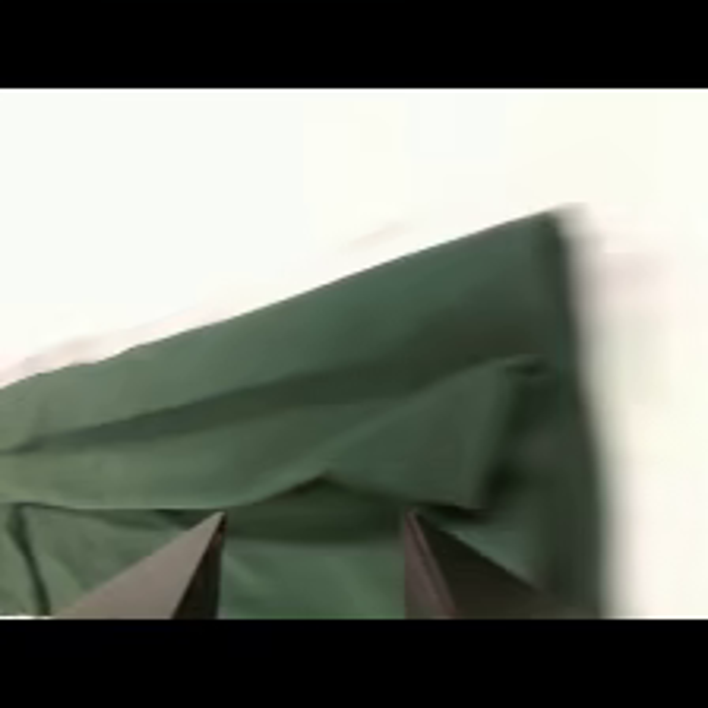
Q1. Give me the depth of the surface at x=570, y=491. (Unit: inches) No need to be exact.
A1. 8 inches

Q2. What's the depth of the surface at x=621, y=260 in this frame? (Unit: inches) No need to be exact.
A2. 7 inches

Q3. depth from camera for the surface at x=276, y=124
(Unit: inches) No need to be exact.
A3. 10 inches

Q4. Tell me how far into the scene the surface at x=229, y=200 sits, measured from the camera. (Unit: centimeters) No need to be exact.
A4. 28 centimeters

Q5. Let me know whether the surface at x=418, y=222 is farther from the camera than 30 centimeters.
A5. no

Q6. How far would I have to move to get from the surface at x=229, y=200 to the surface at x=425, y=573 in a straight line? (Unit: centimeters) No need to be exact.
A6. 17 centimeters

